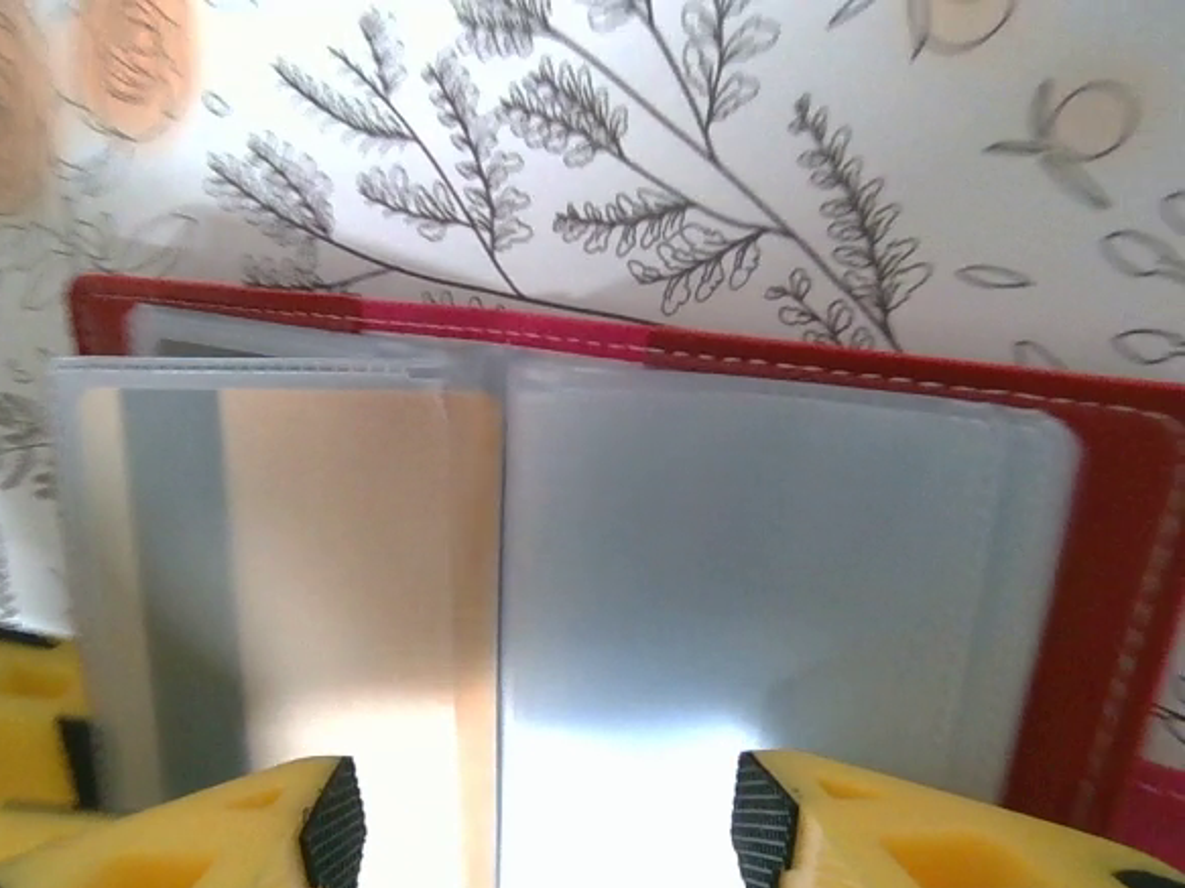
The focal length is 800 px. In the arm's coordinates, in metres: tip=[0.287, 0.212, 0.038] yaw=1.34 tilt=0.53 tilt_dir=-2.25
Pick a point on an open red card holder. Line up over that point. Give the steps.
Open red card holder: pixel (1104, 529)
Where the gripper would land: (604, 726)
Offset right in the image ≈ 0.053 m
Offset up in the image ≈ 0.032 m
Image right, in the arm's axes = (cos(yaw), sin(yaw)) = (cos(1.34), sin(1.34)) = (0.229, 0.973)
Image up, in the arm's axes = (-sin(yaw), cos(yaw)) = (-0.973, 0.229)
Move = offset right × image right + offset up × image up = 0.053 × (0.229, 0.973) + 0.032 × (-0.973, 0.229) = (-0.019, 0.059) m
Goal = tip + move = (0.287, 0.212) + (-0.019, 0.059) = (0.268, 0.271) m
Length of the move = √((-0.019)² + 0.059²) = 0.062 m
Lined up already (within 0.02 m)? 0.062 ≥ 0.02, so no
